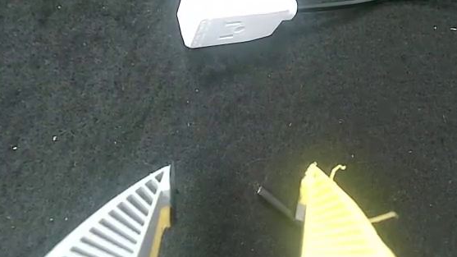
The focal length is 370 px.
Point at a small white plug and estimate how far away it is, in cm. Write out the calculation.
Pixel: (222, 10)
Edge pixels: (177, 15), (294, 0)
Apparent span = √((294 − 177)² + (15 − 0)²) = 118 px
Actual span ≈ 5.8 cm
Distance from the camera = focal length × actual span ÷ apparent span = 370 × 5.8 ÷ 118 = 18.2 cm
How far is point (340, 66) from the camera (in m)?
0.21
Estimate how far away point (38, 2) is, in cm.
19.1
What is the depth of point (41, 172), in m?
0.17
